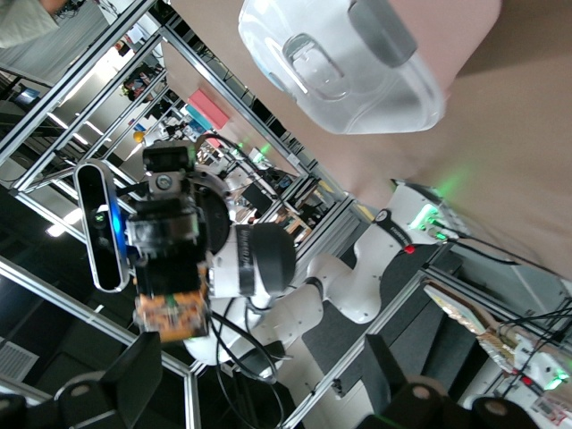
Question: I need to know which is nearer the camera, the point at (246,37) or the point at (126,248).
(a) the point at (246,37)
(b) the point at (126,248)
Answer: (b)

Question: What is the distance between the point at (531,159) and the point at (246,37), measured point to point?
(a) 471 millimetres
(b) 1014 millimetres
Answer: (a)

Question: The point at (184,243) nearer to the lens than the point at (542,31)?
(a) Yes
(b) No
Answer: (a)

